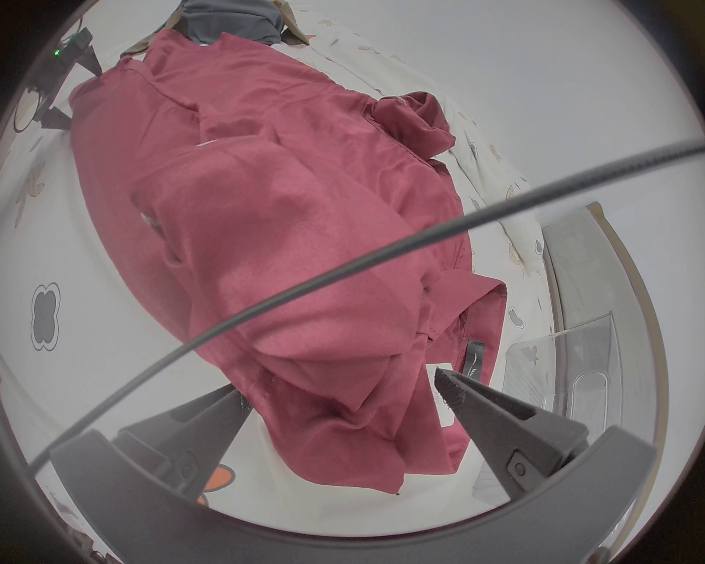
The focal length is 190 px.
Query: When you look at this photo, can you tell me which of the two, the spot at x=487, y=184 or the spot at x=444, y=288, is positioned farther away from the camera that took it?
Result: the spot at x=487, y=184
Query: How far away from the viewer does the spot at x=437, y=124 sit? Use cm.
Result: 21.2 centimeters
Query: closer one? the spot at x=512, y=358 / the spot at x=445, y=339
Result: the spot at x=445, y=339
Query: What's the range from the camera to the spot at x=429, y=372? Use cm.
Result: 12.2 centimeters
Query: What's the range from the camera to the spot at x=444, y=294? Use cm.
Result: 13.8 centimeters
